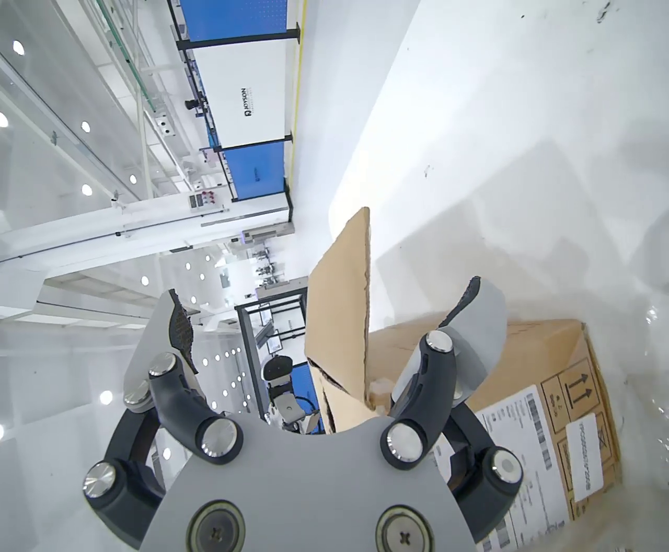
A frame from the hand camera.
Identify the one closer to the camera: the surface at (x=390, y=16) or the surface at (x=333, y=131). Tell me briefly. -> That's the surface at (x=390, y=16).
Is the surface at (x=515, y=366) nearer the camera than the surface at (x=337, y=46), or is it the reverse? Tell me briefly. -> That would be the surface at (x=515, y=366).
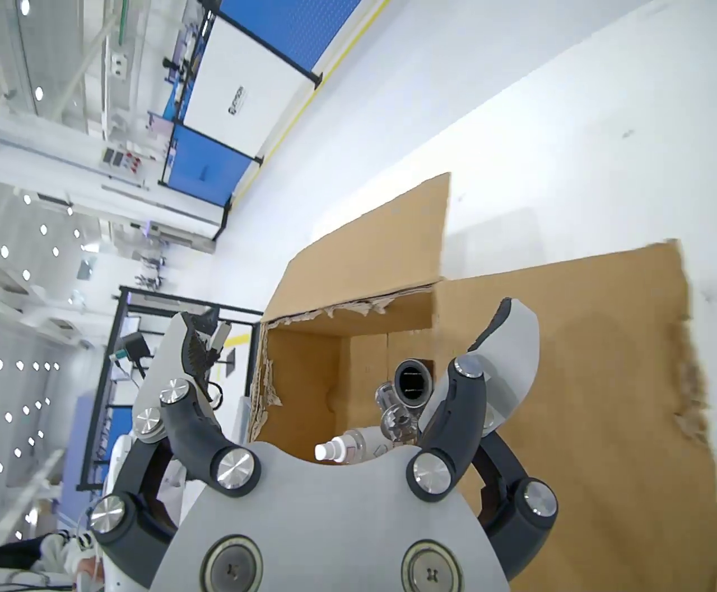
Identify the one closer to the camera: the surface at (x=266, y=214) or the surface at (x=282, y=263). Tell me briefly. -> That's the surface at (x=282, y=263).
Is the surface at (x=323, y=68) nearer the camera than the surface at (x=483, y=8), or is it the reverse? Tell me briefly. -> That would be the surface at (x=483, y=8).
